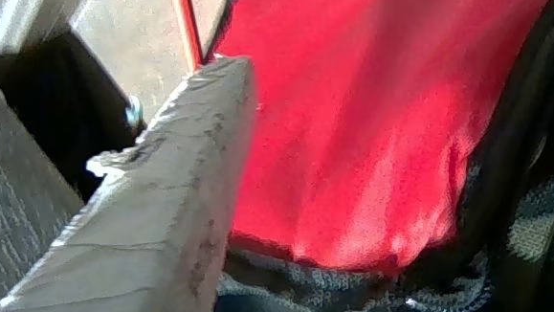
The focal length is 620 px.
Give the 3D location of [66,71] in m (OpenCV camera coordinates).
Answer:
(-0.227, -0.096, 0.739)

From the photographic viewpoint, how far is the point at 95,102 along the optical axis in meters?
0.749

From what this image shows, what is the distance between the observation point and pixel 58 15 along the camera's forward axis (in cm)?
68.8

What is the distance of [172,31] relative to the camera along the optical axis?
54.5cm

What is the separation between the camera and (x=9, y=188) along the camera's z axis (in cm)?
65.8

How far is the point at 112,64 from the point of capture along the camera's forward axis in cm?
67.8

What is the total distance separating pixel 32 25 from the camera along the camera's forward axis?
26.12 inches

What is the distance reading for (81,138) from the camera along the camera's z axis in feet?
2.437

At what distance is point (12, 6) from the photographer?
59.3 centimetres

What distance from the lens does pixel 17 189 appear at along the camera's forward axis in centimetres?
66.1

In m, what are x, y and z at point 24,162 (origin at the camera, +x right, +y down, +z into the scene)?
(-0.241, 0.004, 0.668)
